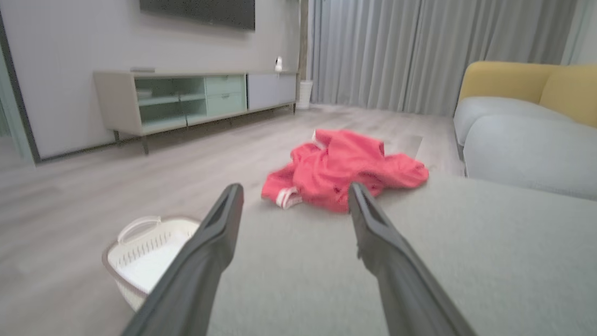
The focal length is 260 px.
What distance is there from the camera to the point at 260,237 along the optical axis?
338 mm

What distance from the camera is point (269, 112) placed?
3.28 metres

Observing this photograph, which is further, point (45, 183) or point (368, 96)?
point (368, 96)

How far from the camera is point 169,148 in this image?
6.036 ft

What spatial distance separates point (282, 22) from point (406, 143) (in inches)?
85.52

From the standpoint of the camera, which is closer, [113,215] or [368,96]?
[113,215]

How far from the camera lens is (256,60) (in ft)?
9.59

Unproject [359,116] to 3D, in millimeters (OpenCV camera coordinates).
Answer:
(744, -627, 3217)

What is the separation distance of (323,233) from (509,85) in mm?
2908

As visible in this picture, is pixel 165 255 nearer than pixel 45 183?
Yes

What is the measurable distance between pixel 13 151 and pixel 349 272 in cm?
245.4

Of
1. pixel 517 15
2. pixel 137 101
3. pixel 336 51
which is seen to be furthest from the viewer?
pixel 336 51

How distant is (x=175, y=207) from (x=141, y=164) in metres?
0.64

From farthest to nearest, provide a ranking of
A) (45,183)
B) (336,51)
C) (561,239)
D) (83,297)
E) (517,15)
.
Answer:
(336,51), (517,15), (45,183), (83,297), (561,239)

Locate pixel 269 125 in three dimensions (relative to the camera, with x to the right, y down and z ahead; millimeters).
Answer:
(-288, -431, 2645)

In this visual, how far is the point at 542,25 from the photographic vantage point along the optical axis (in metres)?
2.80

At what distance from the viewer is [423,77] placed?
3.49 m

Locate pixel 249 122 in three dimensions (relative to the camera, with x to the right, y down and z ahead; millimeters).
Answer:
(-500, -469, 2707)

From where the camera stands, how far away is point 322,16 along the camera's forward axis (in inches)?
152.01

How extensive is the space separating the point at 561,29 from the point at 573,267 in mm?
3920

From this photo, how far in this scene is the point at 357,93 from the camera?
3956 mm

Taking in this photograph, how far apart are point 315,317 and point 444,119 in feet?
11.65

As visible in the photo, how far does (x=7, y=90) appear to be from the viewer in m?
1.31
